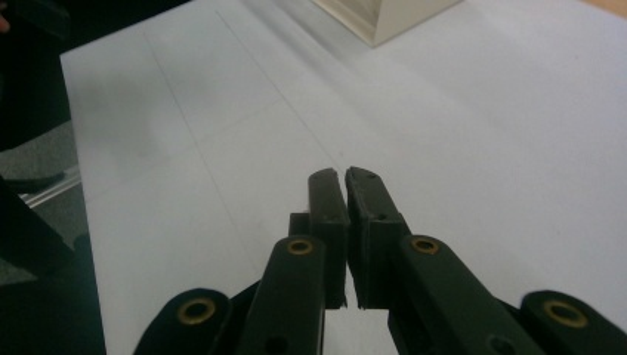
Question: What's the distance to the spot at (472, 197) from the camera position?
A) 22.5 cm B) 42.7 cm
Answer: A) 22.5 cm

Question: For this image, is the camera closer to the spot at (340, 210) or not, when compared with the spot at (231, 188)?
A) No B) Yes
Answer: B) Yes

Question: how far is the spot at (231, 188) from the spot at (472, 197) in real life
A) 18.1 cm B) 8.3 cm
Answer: A) 18.1 cm

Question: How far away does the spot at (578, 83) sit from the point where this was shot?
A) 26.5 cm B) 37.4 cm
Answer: A) 26.5 cm

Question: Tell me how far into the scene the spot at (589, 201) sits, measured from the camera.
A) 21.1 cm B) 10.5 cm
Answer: A) 21.1 cm

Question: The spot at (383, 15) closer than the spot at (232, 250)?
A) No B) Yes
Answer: A) No

